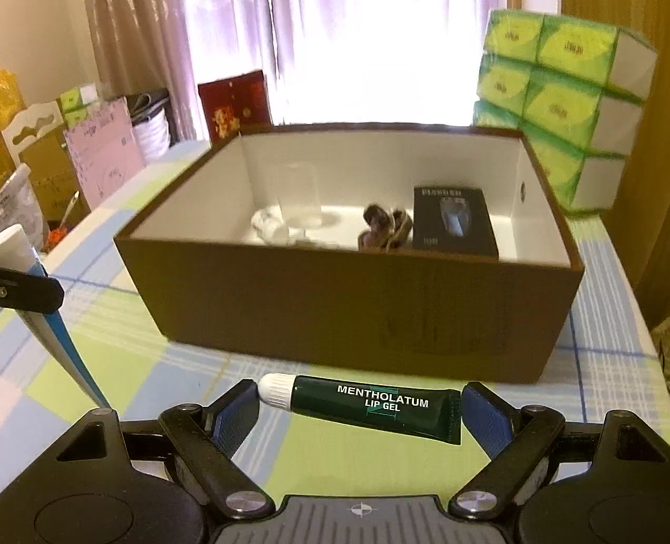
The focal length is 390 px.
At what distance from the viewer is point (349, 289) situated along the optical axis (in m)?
0.240

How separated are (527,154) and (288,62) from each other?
1.226 meters

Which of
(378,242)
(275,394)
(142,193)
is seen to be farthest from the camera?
(142,193)

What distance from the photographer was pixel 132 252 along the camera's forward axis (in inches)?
10.52

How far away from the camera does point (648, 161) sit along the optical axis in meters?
0.530

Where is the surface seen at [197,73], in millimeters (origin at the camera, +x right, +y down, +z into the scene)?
(-582, -830, 1396)

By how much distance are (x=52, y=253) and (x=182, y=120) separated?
1196 millimetres

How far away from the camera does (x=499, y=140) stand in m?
0.374

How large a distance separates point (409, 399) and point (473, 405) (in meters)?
0.022

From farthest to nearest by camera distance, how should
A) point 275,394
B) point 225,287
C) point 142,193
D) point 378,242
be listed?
point 142,193, point 378,242, point 225,287, point 275,394

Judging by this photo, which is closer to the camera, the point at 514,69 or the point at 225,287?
the point at 225,287

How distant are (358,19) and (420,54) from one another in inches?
9.95

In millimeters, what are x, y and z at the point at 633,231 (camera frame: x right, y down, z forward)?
(628, -91, 635)

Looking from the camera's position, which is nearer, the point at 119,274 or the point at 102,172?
the point at 119,274

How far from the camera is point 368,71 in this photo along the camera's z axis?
1256 millimetres

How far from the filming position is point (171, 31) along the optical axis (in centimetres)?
127.2

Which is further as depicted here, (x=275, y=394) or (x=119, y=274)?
(x=119, y=274)

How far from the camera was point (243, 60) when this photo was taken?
132.3cm

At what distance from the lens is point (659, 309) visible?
0.647 m

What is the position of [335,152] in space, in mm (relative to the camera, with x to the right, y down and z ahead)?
(0, -138, 431)

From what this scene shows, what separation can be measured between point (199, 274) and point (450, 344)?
182mm

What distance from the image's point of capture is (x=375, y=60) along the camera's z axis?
4.025 feet

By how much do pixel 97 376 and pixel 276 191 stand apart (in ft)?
0.977
